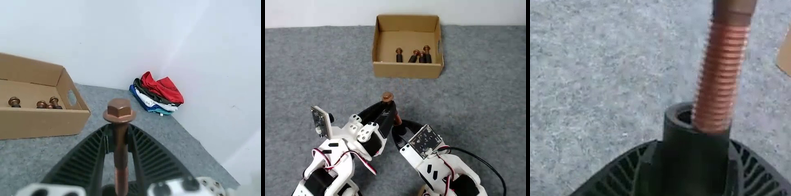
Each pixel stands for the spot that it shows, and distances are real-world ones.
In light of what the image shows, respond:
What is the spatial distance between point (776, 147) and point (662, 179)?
0.639ft

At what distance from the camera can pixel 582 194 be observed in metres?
0.102

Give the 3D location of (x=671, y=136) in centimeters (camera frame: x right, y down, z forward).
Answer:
(0.3, 1.1, 11.9)

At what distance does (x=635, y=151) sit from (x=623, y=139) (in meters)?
0.171

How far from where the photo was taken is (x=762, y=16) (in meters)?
0.397

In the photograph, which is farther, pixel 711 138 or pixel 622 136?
pixel 622 136

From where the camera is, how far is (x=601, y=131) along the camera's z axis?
0.964 feet

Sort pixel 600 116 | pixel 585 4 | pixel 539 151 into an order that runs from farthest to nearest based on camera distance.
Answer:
pixel 585 4
pixel 600 116
pixel 539 151

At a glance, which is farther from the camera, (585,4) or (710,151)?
(585,4)

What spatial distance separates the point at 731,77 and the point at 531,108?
0.215 meters

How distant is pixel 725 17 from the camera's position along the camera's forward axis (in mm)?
104

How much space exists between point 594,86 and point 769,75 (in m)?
0.146

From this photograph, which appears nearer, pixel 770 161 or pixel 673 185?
pixel 673 185

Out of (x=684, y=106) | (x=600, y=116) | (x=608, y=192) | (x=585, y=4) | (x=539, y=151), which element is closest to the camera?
(x=608, y=192)

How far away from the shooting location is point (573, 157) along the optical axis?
27.9cm

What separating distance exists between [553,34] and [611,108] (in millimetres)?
87

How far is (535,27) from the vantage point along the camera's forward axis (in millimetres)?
348

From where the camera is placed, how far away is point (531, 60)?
12.85 inches

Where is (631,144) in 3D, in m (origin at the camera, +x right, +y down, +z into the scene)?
(-0.020, 0.032, 0.290)

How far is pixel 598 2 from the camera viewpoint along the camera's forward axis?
0.376 m

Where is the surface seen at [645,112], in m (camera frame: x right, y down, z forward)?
(-0.011, 0.011, 0.308)

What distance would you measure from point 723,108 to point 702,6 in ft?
0.967

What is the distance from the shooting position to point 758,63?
35.4cm
